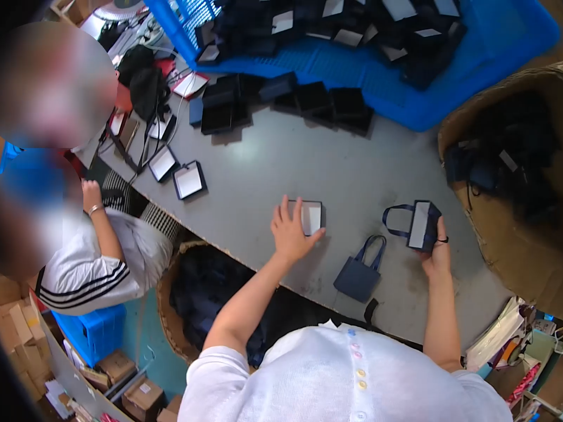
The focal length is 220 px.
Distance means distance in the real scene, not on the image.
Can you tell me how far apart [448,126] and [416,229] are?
1.074ft

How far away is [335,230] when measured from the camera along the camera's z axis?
559 millimetres

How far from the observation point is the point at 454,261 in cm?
53.9

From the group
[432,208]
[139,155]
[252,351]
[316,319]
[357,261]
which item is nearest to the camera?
[432,208]

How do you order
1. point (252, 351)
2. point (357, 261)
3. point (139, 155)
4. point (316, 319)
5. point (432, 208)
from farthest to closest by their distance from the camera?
point (139, 155) → point (357, 261) → point (316, 319) → point (252, 351) → point (432, 208)

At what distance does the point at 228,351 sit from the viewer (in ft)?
0.893

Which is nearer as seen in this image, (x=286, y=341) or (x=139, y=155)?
(x=286, y=341)

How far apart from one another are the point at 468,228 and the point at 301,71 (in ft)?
2.421

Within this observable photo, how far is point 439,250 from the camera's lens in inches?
13.37

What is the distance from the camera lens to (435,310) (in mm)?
322

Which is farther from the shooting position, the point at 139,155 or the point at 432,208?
the point at 139,155

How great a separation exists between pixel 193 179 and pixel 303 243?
1.132 feet

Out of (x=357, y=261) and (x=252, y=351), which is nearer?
(x=252, y=351)

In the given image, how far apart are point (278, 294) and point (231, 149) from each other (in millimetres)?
472

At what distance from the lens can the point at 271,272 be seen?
43.3cm

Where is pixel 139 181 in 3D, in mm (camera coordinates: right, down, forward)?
(-477, -97, 608)

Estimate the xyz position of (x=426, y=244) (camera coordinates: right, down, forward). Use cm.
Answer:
(25.8, 6.0, 32.6)

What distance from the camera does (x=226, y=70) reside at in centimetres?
58.7

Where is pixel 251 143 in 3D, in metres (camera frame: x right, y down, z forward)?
(-0.088, -0.186, 0.586)

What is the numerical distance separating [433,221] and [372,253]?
23.9cm

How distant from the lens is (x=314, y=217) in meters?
0.556

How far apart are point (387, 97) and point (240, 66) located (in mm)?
472

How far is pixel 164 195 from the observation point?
593 mm
